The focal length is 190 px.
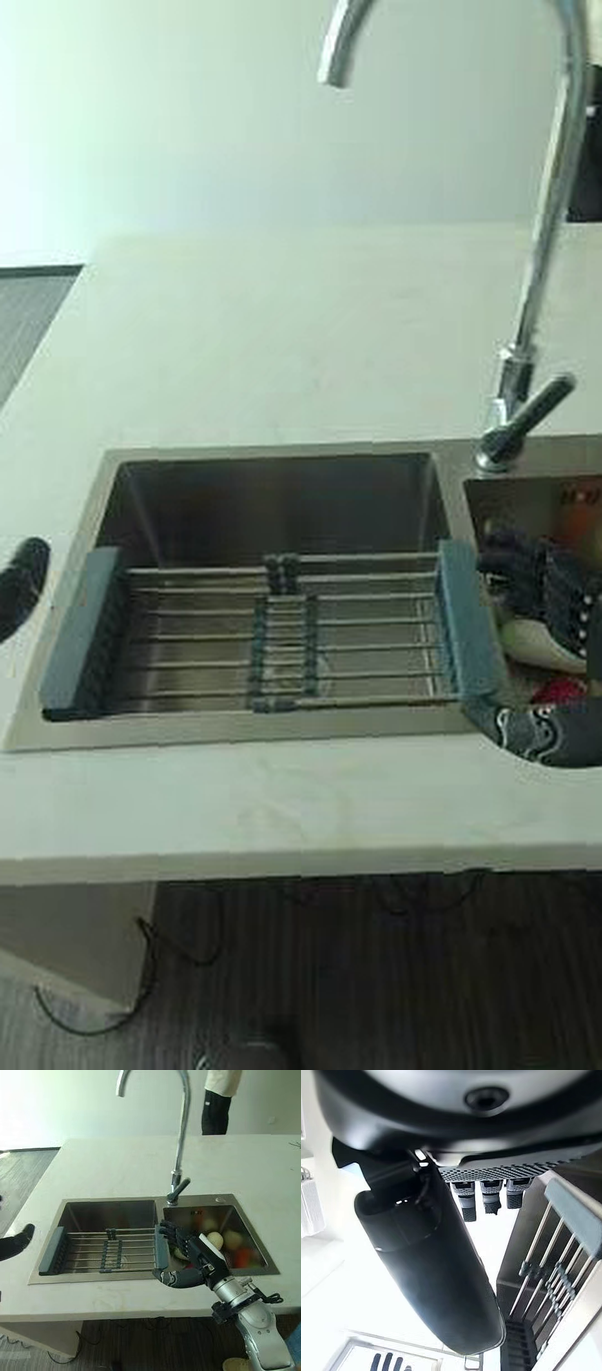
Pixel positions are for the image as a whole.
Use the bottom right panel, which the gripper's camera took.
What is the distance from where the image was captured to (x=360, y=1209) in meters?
0.065

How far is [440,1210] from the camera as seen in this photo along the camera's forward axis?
6.6 cm

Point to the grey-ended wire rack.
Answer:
(559,1259)

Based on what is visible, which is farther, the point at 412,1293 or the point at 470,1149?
the point at 412,1293

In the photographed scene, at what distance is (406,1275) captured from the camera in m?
0.073

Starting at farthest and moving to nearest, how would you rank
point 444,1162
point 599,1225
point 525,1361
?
point 525,1361 → point 599,1225 → point 444,1162

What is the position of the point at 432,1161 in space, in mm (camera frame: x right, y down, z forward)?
(-6, -19, 62)

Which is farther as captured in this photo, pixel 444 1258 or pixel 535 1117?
pixel 444 1258

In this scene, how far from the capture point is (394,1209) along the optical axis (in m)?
0.062

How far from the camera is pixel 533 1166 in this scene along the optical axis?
0.235 feet

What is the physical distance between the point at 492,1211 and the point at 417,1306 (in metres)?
0.139

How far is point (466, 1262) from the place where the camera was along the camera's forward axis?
7.3cm

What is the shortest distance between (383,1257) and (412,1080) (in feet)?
0.180

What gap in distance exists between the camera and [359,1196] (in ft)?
0.220

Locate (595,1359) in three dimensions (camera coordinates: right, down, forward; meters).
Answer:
(0.109, 0.105, 0.134)

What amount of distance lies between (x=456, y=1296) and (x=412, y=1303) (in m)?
0.018

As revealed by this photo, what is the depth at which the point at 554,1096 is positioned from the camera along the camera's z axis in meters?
0.042

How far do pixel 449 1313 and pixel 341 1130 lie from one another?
0.074m
